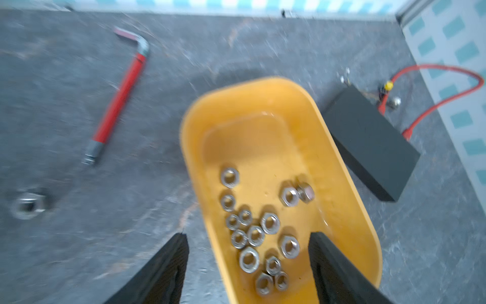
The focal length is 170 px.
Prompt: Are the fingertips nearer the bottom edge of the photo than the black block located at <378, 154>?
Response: Yes.

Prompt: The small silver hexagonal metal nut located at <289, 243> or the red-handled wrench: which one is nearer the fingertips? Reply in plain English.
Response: The small silver hexagonal metal nut is the nearer one.

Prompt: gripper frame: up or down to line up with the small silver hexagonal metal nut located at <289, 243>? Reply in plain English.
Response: In the gripper's frame, pointing straight at the small silver hexagonal metal nut located at <289, 243> requires the gripper to move down.

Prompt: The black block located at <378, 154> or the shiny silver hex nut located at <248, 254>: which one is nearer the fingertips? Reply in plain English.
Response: The shiny silver hex nut is the nearer one.

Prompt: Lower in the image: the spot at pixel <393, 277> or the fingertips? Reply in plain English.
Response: In the image, the spot at pixel <393, 277> appears lower than the fingertips.

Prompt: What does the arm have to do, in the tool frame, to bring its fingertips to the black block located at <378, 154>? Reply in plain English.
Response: The fingertips will meet the black block located at <378, 154> after a gripper-frame move of 20.9 cm right, 4.0 cm down and 17.0 cm forward.

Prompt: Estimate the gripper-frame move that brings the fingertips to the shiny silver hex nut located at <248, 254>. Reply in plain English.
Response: Measured from the fingertips in the gripper's own frame, the shiny silver hex nut located at <248, 254> lies 0.5 cm right, 11.8 cm down and 7.0 cm forward.

